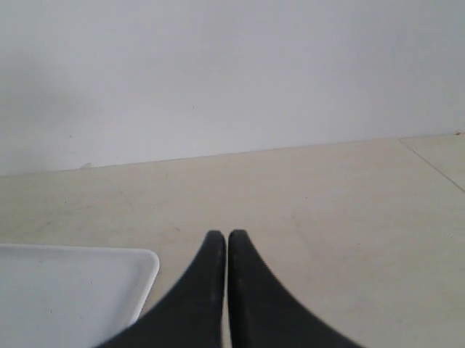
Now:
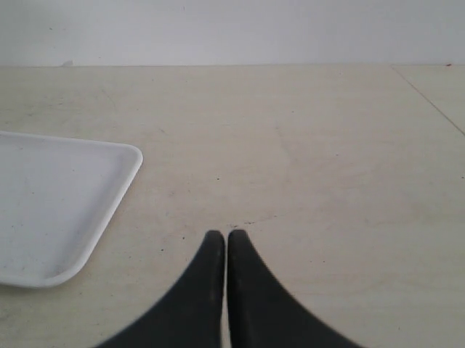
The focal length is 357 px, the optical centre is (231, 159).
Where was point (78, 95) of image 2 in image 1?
[95, 197]
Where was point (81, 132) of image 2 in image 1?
[99, 238]
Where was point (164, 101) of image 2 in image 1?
[179, 196]
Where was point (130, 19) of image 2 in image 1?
[143, 121]
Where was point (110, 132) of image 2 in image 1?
[127, 235]
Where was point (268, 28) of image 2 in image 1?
[273, 117]
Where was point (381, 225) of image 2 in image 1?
[416, 326]
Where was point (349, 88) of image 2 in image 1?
[360, 166]
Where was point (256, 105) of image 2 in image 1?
[270, 193]
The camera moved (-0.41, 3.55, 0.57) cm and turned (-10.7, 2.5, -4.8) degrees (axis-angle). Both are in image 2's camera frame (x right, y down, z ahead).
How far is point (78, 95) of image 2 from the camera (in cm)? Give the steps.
Same point in image 1: (95, 197)
Lens distortion: small
Without the rotation = (95, 197) rotated by (10.7, -2.5, 4.8) degrees = (77, 118)
Shift in y = 118 − 95 = 23 px
Pixels from centre = 118 − 159 = -41 px
Depth = (focal length × move down − pixels from centre × move ahead) ÷ shift = (357 × 3.55 − (-41) × 0.57) ÷ 23 = (1267.35 − (-23.37)) ÷ 23 = 1290.72 ÷ 23 = 56.1 cm
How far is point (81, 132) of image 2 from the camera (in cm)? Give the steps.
Same point in image 1: (99, 238)
Lens distortion: small
Without the rotation = (99, 238) rotated by (10.7, -2.5, 4.8) degrees = (81, 159)
Shift in y = 159 − 132 = 27 px
Pixels from centre = 159 − 159 = 0 px
Depth = (focal length × move down − pixels from centre × move ahead) ÷ shift = (357 × 3.55 − 0 × 0.57) ÷ 27 = (1267.35 − 0) ÷ 27 = 1267.35 ÷ 27 = 46.9 cm
